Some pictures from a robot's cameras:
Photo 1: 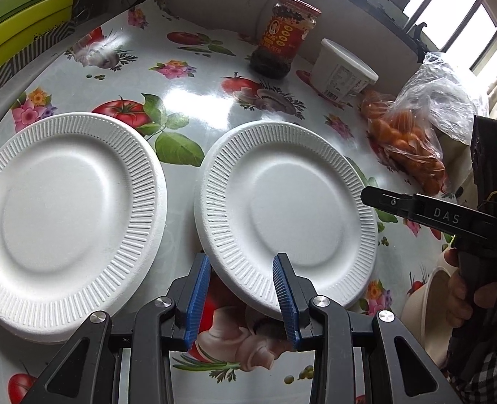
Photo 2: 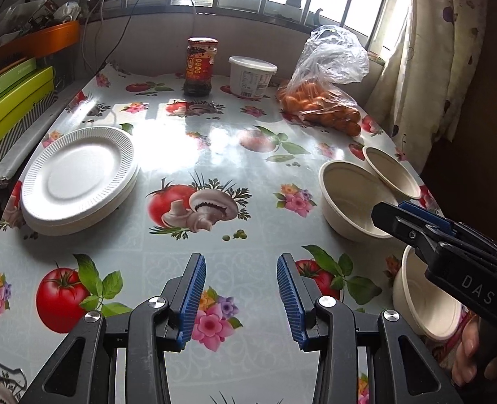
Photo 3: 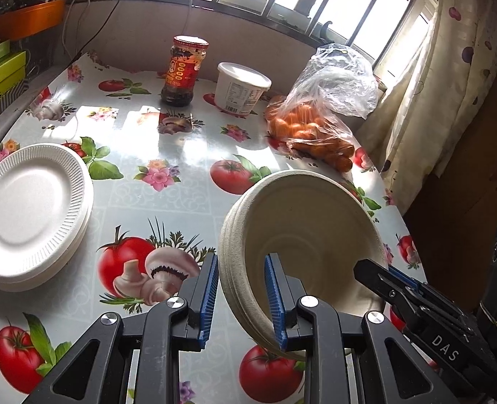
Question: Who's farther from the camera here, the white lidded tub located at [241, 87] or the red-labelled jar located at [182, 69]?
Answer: the white lidded tub

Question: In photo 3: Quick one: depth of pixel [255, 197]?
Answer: 13.5 cm

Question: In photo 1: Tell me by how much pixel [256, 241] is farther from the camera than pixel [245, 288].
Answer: 3.0 cm

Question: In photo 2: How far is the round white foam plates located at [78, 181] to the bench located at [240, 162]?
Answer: 22.4 cm

